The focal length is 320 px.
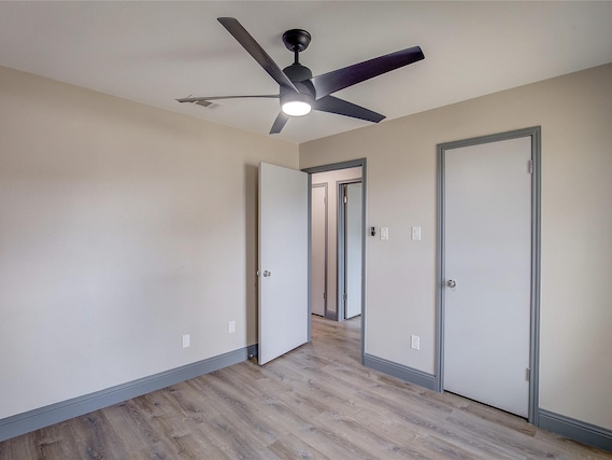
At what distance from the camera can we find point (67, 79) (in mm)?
2182

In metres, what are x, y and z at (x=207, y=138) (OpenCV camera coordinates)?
(-0.96, -0.88, 3.05)

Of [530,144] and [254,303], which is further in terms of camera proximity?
[254,303]

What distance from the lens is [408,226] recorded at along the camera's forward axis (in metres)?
2.96

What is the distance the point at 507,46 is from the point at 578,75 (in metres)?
0.70

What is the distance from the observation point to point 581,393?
2159 mm

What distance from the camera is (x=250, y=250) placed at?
342cm

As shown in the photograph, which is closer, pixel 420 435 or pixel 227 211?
pixel 420 435

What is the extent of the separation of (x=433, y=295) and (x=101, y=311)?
2715 millimetres

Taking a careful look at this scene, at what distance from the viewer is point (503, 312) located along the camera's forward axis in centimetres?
247

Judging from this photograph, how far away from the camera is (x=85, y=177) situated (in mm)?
2323

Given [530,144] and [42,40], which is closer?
[42,40]

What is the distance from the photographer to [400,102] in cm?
266

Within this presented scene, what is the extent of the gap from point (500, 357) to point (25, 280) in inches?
136

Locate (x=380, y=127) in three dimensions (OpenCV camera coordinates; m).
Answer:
(0.72, -1.00, 3.15)

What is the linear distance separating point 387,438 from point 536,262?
160 cm

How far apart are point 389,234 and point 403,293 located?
57cm

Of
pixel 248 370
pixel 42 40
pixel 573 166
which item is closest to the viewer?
pixel 42 40

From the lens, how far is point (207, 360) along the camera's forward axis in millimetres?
3050

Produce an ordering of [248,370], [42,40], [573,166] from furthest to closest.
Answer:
[248,370]
[573,166]
[42,40]

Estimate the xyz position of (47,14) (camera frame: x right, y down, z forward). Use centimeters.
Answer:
(-127, -106, 152)

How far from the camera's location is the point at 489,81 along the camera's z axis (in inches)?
90.6

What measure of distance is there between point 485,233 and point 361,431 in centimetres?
174
